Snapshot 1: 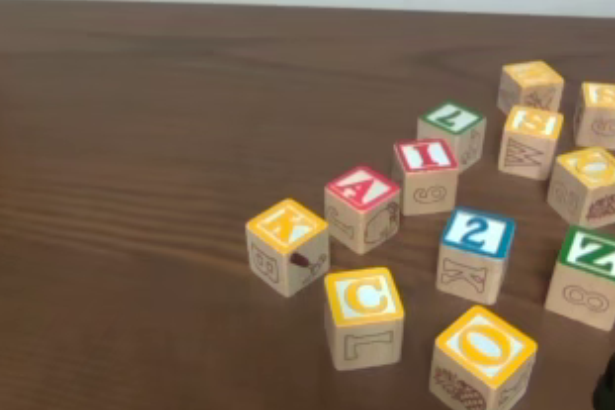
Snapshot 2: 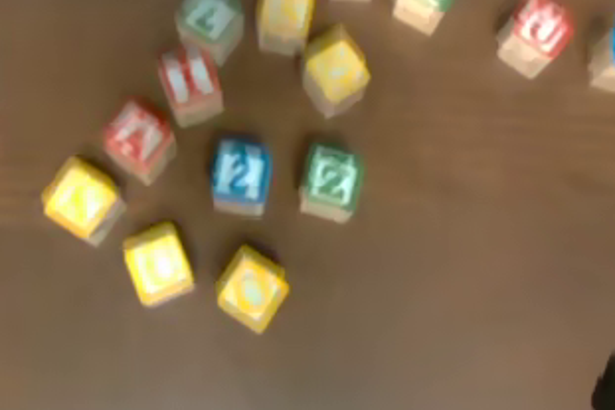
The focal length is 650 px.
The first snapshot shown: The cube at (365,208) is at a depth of 0.322 m.
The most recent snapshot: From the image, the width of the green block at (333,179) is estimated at 0.033 m.
